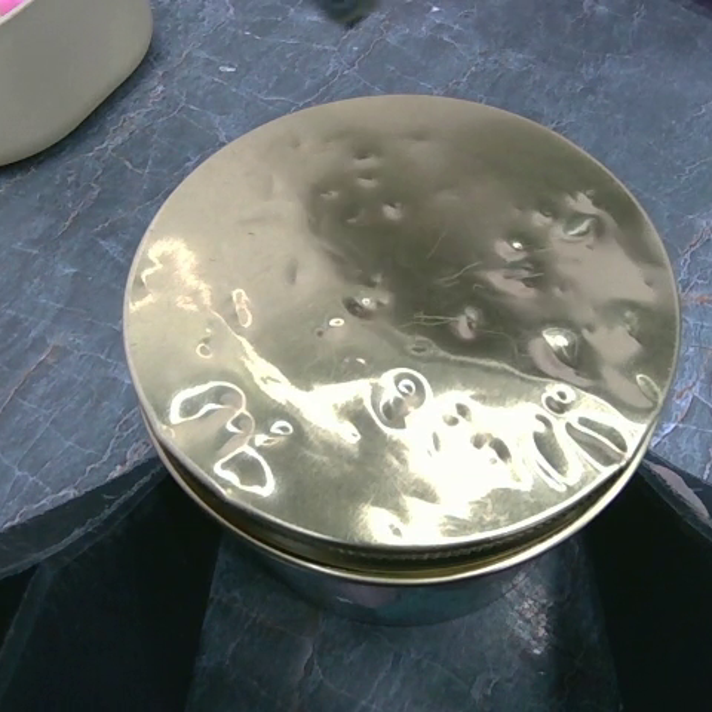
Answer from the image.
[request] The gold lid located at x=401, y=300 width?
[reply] 7.8 cm
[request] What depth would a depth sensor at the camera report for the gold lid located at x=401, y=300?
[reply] 9.2 cm
